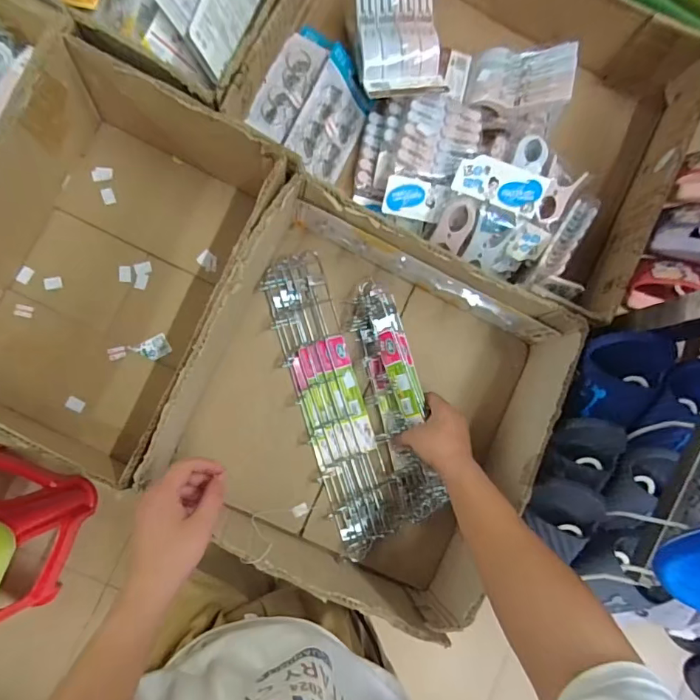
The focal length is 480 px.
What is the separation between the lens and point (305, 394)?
2.235ft

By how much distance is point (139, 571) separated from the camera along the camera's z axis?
39.3 centimetres

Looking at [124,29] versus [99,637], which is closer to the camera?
[99,637]

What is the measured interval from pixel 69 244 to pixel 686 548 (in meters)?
0.79

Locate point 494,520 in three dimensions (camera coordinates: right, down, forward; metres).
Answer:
(0.146, 0.178, 0.483)

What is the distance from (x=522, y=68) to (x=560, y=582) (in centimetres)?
72.9

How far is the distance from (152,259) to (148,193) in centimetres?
9.9

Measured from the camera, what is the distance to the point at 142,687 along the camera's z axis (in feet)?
1.26

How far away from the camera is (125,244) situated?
0.69 m

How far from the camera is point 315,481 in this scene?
2.192 ft

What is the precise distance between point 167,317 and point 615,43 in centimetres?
78.8

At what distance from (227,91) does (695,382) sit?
0.68 m

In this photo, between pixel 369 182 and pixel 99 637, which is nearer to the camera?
pixel 99 637

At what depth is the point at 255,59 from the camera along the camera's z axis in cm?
63.6

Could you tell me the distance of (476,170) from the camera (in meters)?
0.67

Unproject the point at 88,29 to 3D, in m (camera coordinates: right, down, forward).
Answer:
(-0.320, -0.383, 0.601)

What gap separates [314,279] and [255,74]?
0.27 m

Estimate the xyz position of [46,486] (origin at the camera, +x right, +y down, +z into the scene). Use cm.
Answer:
(-80.8, 36.3, 117.0)

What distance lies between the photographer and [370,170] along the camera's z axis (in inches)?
29.44

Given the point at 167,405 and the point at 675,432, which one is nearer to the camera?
the point at 167,405

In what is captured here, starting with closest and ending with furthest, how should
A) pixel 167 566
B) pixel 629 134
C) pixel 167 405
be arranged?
pixel 167 566 < pixel 167 405 < pixel 629 134

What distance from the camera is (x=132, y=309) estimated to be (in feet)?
2.23

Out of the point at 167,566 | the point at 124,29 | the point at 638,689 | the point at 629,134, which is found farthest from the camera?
the point at 629,134
